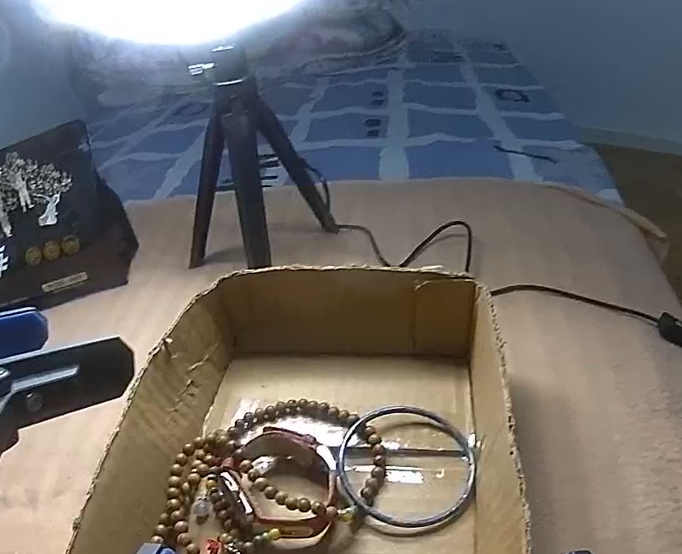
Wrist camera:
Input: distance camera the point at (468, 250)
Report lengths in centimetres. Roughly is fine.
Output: 44 cm
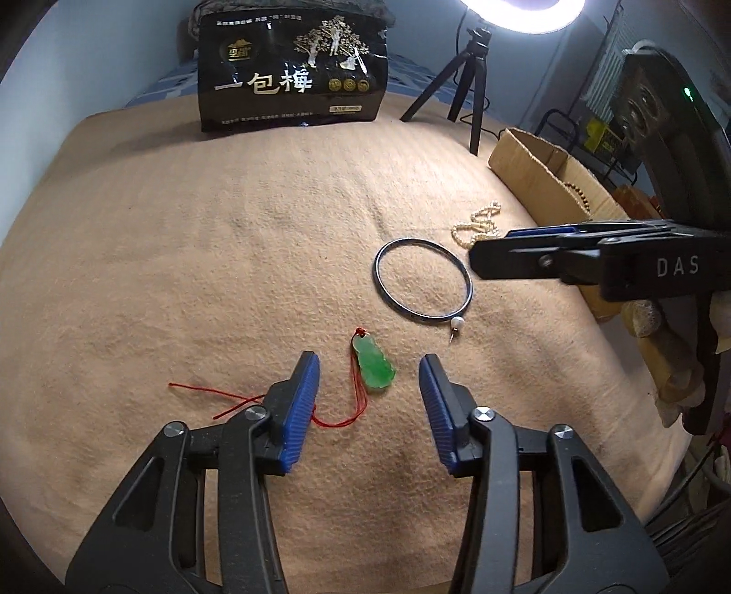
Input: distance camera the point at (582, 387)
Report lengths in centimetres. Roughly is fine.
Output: 16 cm
